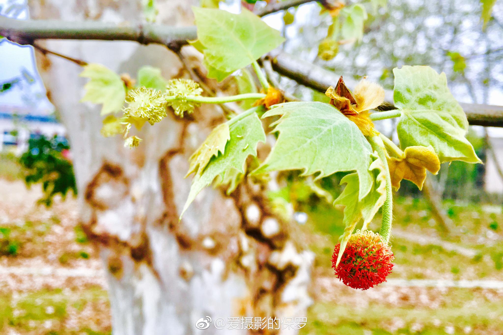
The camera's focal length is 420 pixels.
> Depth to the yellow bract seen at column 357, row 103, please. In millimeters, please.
Roughly 111 millimeters.
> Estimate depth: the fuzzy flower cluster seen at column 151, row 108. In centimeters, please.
Looks like 12.2 centimeters.
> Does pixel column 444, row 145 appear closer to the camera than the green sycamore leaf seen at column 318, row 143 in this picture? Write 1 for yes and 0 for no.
0
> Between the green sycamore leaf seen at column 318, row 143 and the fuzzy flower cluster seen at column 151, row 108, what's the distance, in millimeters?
It's about 53 millimeters.
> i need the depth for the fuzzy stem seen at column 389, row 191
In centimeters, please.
Depth: 10.0 centimeters.
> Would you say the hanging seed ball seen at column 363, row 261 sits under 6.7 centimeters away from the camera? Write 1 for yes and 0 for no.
0
